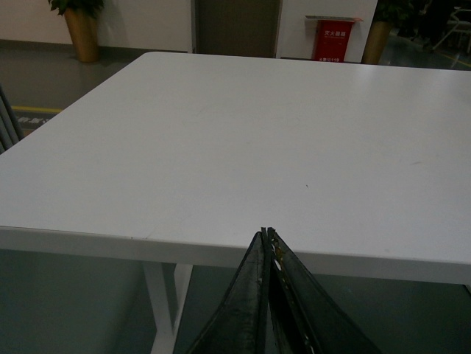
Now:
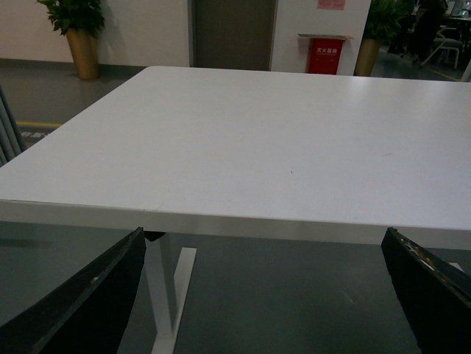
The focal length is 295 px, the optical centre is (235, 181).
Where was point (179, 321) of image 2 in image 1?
[179, 319]
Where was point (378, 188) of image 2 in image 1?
[409, 208]
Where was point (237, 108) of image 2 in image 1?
[242, 102]
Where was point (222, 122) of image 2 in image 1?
[226, 120]
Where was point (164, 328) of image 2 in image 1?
[164, 329]
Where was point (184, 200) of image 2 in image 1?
[181, 224]
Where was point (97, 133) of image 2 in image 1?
[84, 133]
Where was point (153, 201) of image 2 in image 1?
[144, 226]
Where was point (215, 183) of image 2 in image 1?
[217, 200]
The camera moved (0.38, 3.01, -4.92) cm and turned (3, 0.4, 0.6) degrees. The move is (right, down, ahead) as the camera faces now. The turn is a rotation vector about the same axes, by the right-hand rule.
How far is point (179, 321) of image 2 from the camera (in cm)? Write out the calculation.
Match in image 1: (179, 319)
Lens distortion: small
With the camera's turn undone = (179, 319) rotated by (-3, -0.4, -0.6) degrees = (177, 339)
Shift in y = 339 - 321 = 18 px
Pixels from centre = 339 - 181 = 158 px
Depth = (focal length × move down - pixels from centre × move ahead) / shift = (295 × 3.01 - 158 × (-4.92)) / 18 = (887.95 - (-777.36)) / 18 = 1665.31 / 18 = 92.5 cm
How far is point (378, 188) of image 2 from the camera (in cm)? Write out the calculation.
Match in image 1: (409, 208)
Lens distortion: small
With the camera's turn undone = (409, 208) rotated by (-3, -0.4, -0.6) degrees = (408, 222)
Shift in y = 222 - 188 = 34 px
Pixels from centre = 222 - 181 = 41 px
Depth = (focal length × move down - pixels from centre × move ahead) / shift = (295 × 3.01 - 41 × (-4.92)) / 34 = (887.95 - (-201.72)) / 34 = 1089.67 / 34 = 32.0 cm
